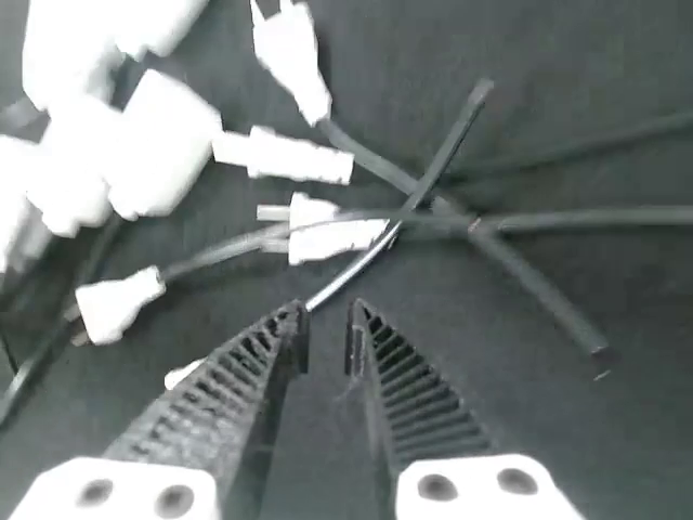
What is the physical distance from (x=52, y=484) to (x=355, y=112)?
0.157 metres

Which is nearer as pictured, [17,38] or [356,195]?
[356,195]

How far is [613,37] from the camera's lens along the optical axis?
0.165 meters

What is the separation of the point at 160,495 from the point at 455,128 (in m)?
0.145

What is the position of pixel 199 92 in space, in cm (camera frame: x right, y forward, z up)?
(-6.1, 21.5, 7.0)

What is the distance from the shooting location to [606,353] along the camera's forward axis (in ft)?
0.524

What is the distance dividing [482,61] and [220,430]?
0.154 metres

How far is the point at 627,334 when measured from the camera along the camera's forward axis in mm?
158

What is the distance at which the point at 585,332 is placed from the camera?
0.162m

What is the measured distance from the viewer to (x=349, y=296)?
188 mm

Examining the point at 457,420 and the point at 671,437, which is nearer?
the point at 457,420

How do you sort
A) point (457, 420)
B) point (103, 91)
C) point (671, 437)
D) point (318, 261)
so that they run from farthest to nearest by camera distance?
point (103, 91), point (318, 261), point (671, 437), point (457, 420)

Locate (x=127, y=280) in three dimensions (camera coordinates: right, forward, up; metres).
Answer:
(-0.095, 0.220, -0.012)

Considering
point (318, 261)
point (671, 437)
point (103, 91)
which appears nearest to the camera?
point (671, 437)

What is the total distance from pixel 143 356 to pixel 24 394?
72mm

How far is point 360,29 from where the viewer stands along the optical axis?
194 mm

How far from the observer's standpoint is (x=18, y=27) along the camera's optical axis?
25.2 cm

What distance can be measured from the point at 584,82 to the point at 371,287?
0.333 feet

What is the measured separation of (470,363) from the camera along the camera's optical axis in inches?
6.80

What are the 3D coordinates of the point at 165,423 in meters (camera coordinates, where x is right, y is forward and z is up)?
(-0.031, 0.088, -0.030)

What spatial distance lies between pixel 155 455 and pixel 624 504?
5.87 inches

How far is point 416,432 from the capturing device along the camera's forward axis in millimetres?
88
